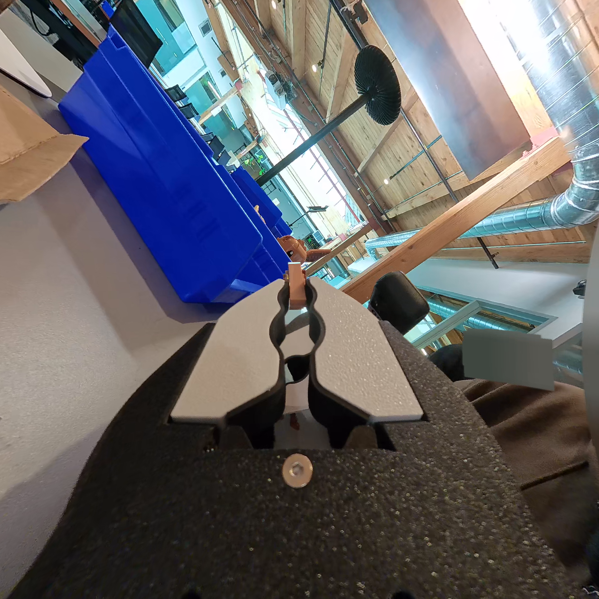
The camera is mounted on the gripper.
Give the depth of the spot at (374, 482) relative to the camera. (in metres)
~0.048 m
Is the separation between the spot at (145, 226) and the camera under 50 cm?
yes
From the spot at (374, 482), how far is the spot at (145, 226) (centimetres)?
~28.8 cm
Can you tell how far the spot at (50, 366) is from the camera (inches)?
~4.5 in
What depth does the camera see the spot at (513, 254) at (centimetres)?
~330.0 cm
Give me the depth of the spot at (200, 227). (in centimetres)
~23.8 cm
